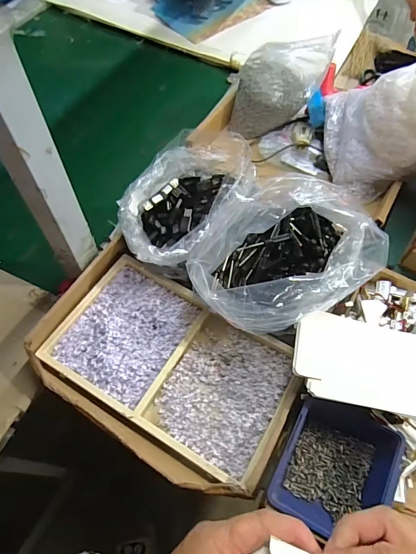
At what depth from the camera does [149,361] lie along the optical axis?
51.9cm

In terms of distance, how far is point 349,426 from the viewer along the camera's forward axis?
47.6 centimetres

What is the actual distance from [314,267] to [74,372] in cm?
35.5

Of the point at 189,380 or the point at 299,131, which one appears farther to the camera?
the point at 299,131

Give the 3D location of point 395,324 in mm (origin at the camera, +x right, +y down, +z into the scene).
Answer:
(259, 66, 506)

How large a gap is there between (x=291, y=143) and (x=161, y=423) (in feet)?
1.849

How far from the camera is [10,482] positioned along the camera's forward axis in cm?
125.4

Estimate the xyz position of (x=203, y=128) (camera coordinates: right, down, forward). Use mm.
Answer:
(-8, -284, 717)

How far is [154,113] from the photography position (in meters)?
0.859

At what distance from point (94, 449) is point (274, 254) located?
746mm

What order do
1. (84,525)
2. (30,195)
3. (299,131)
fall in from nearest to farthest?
(30,195) → (299,131) → (84,525)

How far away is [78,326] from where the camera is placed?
1.762 ft

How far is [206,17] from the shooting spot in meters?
0.975

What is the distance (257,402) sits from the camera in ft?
1.611

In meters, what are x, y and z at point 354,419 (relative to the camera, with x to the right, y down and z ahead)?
(0.191, 0.185, 0.477)

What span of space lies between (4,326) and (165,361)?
0.830 ft

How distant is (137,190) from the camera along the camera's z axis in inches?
20.57

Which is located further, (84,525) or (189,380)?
(84,525)

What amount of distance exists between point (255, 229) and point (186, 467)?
306mm

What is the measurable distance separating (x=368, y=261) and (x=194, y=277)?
0.212m

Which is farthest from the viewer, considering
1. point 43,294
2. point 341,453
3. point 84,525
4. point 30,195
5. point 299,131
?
point 84,525

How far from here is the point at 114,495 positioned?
0.948m

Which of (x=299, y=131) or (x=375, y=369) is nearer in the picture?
(x=375, y=369)
